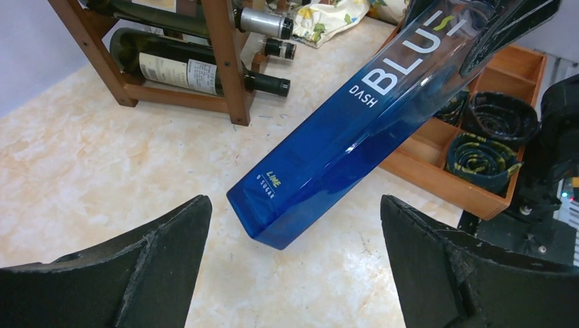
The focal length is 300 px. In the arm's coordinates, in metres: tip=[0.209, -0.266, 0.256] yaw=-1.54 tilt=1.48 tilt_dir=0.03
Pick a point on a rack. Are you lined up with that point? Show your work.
Rack: pixel (89, 25)
Going straight down, the gripper lands at: (297, 298)
Gap right in the picture ~ -0.275 m
Gap up in the picture ~ 0.303 m
Picture right, in the arm's axes = (cos(yaw), sin(yaw)) = (cos(-1.54), sin(-1.54)) = (0.031, -1.000)
Picture up, in the arm's axes = (-sin(yaw), cos(yaw)) = (1.000, 0.031)
Move = gap right * picture right + gap up * picture up = -0.275 * (0.031, -1.000) + 0.303 * (1.000, 0.031) = (0.294, 0.284) m
Target = tip + move = (0.209, -0.266) + (0.294, 0.284) = (0.503, 0.018) m
Length of the move = sqrt(0.294**2 + 0.284**2) = 0.409 m
Lined up (within 0.02 m)? 0.409 >= 0.02, so no
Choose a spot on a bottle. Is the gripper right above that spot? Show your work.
Bottle: pixel (173, 61)
Going straight down, the gripper lands at: (297, 298)
Gap right in the picture ~ -0.192 m
Gap up in the picture ~ 0.325 m
Picture right, in the arm's axes = (cos(yaw), sin(yaw)) = (cos(-1.54), sin(-1.54)) = (0.031, -1.000)
Picture up, in the arm's axes = (-sin(yaw), cos(yaw)) = (1.000, 0.031)
Move = gap right * picture right + gap up * picture up = -0.192 * (0.031, -1.000) + 0.325 * (1.000, 0.031) = (0.319, 0.202) m
Target = tip + move = (0.209, -0.266) + (0.319, 0.202) = (0.528, -0.064) m
Length of the move = sqrt(0.319**2 + 0.202**2) = 0.378 m
Lined up (within 0.02 m)? 0.378 >= 0.02, so no
